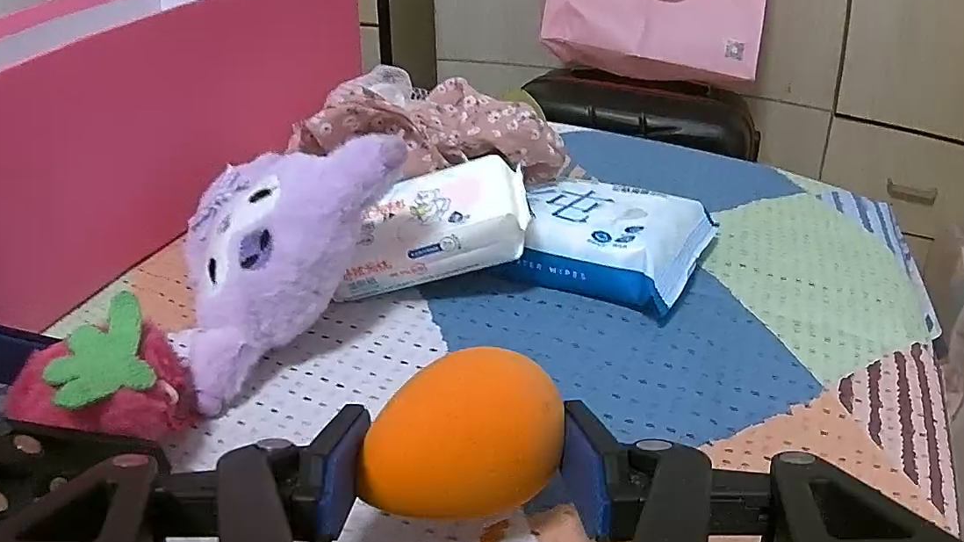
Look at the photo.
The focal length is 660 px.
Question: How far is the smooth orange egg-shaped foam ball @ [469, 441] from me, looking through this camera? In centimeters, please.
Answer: I'd estimate 12.6 centimeters.

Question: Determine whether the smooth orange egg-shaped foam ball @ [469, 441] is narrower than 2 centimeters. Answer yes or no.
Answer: No.

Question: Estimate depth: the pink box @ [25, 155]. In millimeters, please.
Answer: The pink box @ [25, 155] sits about 210 millimeters away.

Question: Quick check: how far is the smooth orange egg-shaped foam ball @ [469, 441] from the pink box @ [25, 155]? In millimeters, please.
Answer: Close to 205 millimeters.

